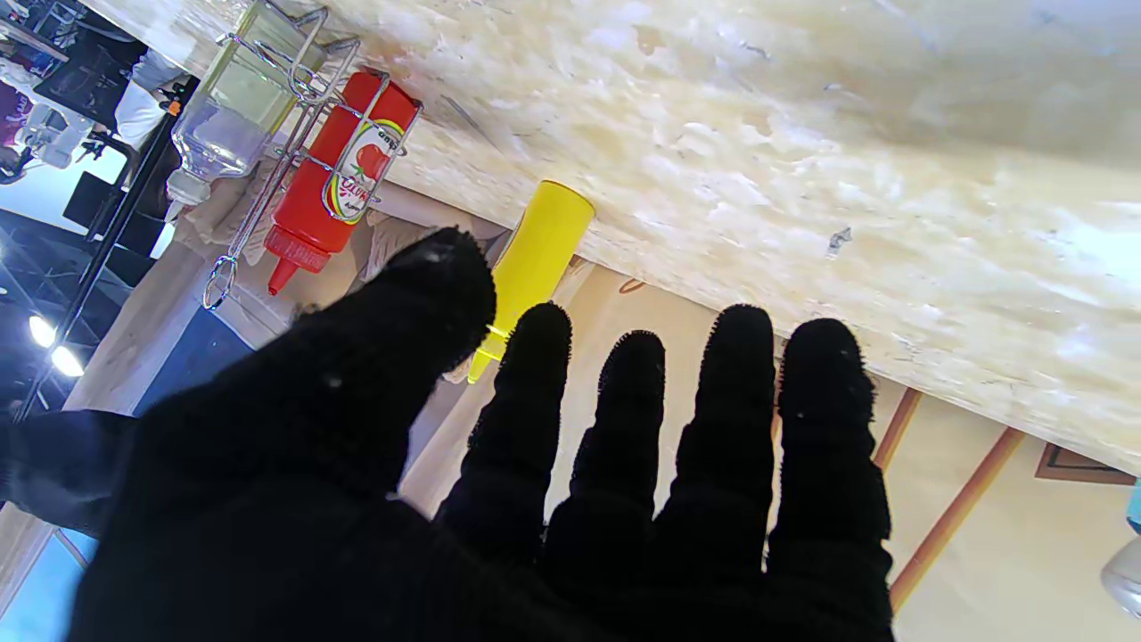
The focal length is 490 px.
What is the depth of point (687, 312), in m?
0.493
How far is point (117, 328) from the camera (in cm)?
91.2
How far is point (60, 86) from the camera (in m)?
1.989
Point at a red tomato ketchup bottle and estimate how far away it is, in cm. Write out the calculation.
Position in the image: (310, 233)
Endpoints: (276, 293), (388, 83)
Size in the image = √((388 - 276)² + (293 - 83)²) = 238 px
Real size ≈ 15.6 cm
Depth = focal length · real size / size in the image = 490 · 15.6 / 238 = 32.1 cm
